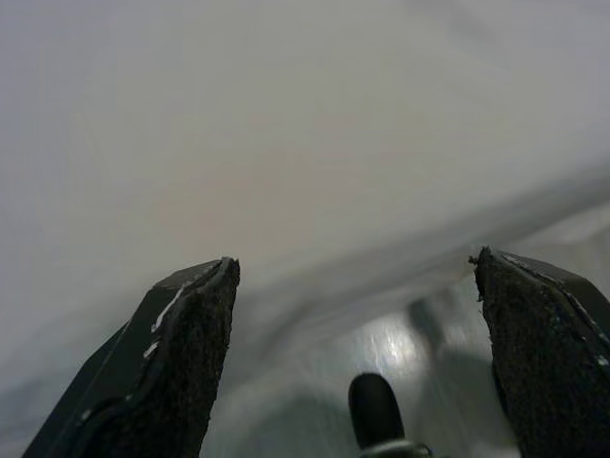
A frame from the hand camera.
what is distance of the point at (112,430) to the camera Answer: 2.3 in
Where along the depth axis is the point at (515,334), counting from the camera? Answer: 3.3 in
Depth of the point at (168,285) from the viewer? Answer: 3.2 in
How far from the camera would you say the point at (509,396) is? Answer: 3.4 in
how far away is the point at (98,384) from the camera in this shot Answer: 2.5 in
